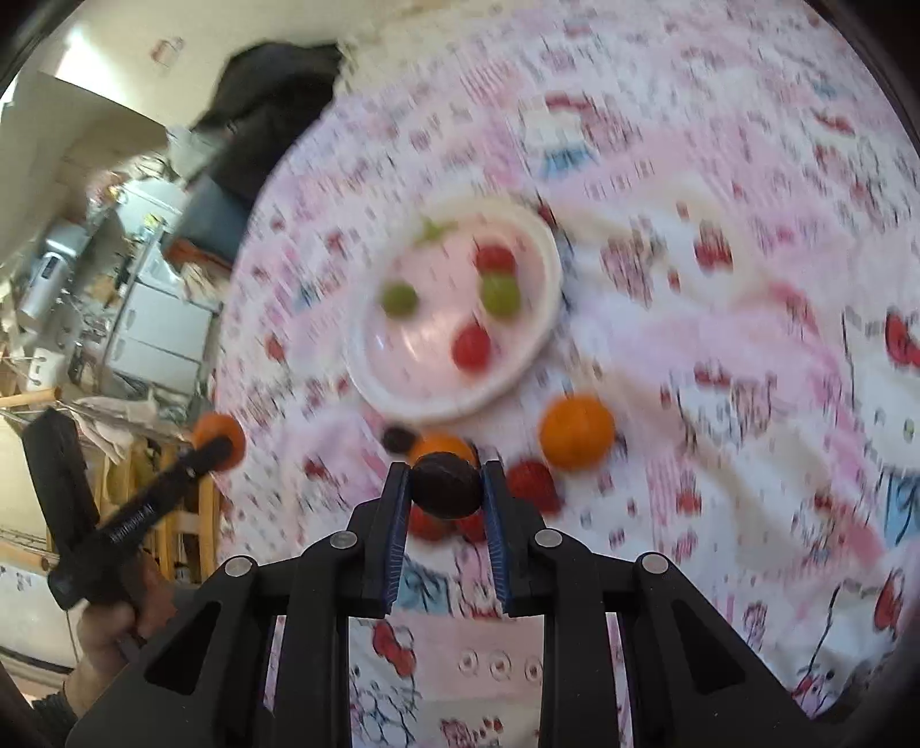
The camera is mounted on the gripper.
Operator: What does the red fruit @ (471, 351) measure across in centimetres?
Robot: About 2.7 cm
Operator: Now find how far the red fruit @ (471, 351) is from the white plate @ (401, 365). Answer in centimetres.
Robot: About 7.9 cm
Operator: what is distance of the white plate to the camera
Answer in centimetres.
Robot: About 30.0 cm
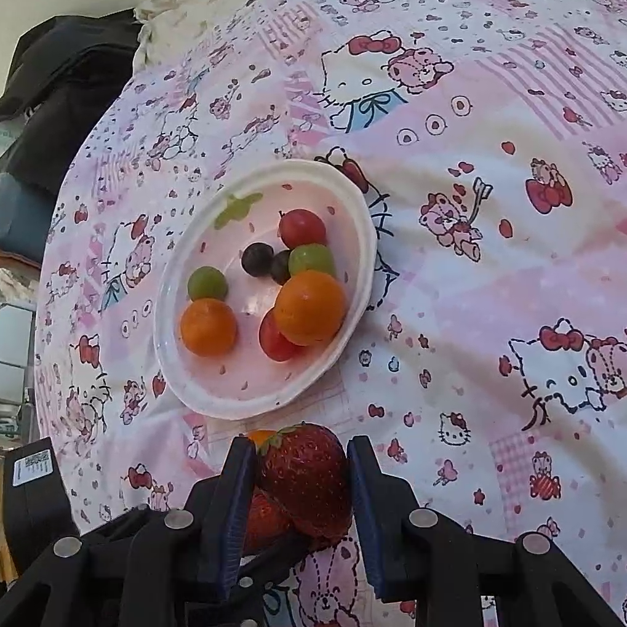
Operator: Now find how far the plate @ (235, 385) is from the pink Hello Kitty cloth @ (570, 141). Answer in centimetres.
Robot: About 26.5 cm
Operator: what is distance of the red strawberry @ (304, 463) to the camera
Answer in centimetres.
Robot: About 11.2 cm
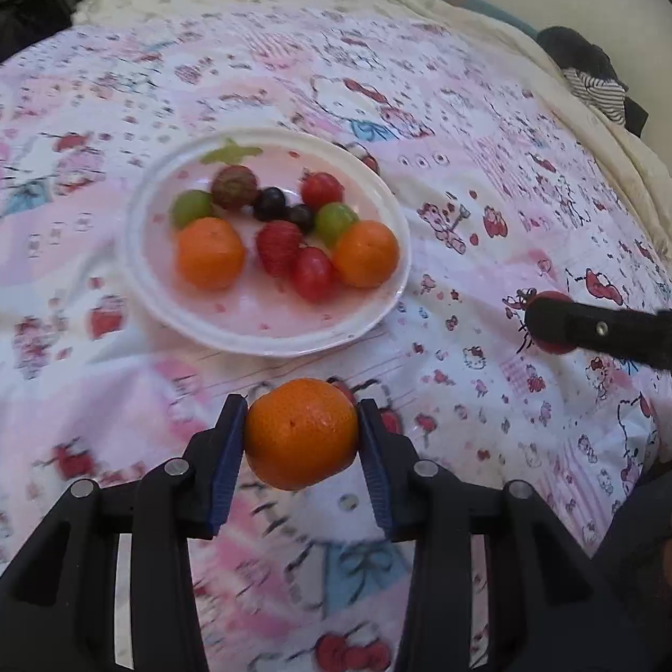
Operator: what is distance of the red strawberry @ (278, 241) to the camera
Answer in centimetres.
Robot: About 19.4 cm
